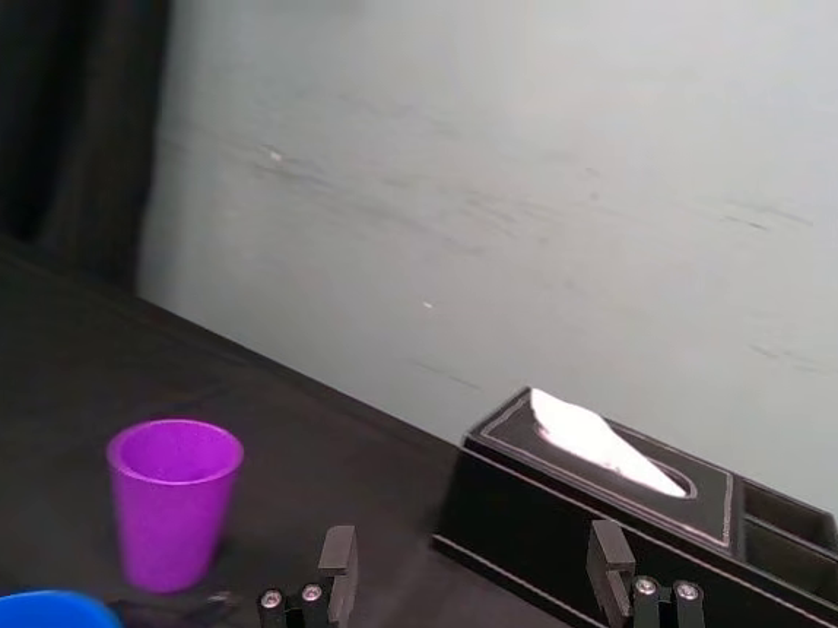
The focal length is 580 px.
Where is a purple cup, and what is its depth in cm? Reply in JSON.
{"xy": [173, 466], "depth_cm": 34.4}
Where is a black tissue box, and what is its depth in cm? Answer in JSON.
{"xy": [762, 554], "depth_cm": 37.0}
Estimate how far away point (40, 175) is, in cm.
84.5
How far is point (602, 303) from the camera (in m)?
0.719
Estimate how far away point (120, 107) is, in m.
0.846
